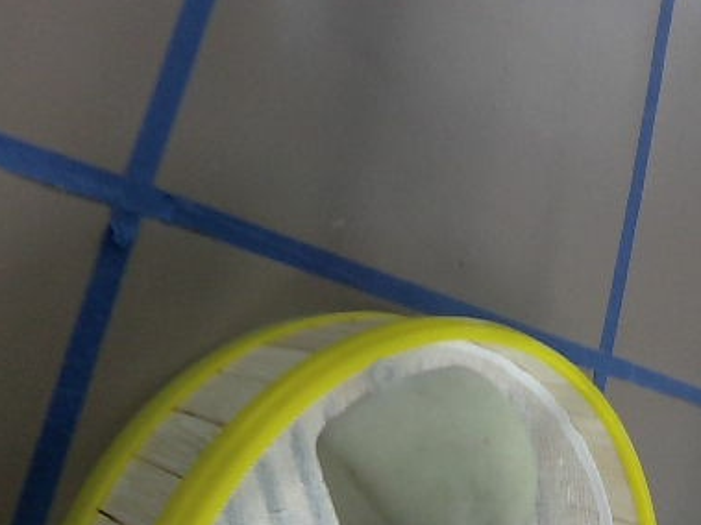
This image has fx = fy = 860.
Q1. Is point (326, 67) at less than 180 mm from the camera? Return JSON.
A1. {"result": false}

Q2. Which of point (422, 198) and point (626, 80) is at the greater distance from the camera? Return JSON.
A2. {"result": "point (626, 80)"}

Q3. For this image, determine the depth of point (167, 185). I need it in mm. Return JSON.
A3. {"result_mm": 281}

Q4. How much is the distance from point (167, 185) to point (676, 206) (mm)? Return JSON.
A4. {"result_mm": 279}

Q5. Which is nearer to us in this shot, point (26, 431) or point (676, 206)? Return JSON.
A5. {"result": "point (26, 431)"}

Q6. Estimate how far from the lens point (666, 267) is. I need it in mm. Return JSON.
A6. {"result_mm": 435}

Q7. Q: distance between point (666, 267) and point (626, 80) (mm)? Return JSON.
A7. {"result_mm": 98}

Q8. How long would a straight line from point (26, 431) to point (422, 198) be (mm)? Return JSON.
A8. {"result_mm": 170}

